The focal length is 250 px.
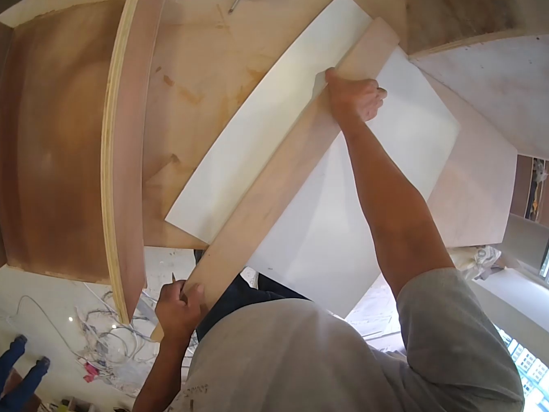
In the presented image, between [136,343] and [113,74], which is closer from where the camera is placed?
[113,74]

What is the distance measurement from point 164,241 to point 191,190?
0.390 ft

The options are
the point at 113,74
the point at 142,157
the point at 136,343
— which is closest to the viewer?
the point at 113,74

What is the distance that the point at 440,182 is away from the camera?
590 mm

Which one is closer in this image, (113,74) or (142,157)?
(113,74)

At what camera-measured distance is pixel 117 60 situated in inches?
9.04

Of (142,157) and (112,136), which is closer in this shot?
(112,136)

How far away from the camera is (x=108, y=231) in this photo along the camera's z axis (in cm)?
27.9

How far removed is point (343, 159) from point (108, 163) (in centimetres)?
42.3

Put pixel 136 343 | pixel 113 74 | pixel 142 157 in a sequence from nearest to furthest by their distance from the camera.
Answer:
1. pixel 113 74
2. pixel 142 157
3. pixel 136 343

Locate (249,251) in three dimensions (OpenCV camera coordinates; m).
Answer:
(-0.050, 0.090, 0.491)

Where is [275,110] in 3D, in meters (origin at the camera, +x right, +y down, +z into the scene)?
(0.003, -0.176, 0.441)

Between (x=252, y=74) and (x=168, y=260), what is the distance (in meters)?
1.196

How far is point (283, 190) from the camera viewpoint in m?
0.487

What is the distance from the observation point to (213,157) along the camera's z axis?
1.427 feet

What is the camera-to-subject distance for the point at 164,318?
16.35 inches

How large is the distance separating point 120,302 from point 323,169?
437 millimetres

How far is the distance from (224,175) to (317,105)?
0.227 metres

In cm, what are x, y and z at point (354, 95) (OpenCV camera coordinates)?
(14.6, -19.7, 40.2)

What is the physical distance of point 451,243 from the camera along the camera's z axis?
68.7cm

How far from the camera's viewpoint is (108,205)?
273 mm

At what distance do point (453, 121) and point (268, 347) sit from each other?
743 mm

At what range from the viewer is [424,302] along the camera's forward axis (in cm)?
20.8
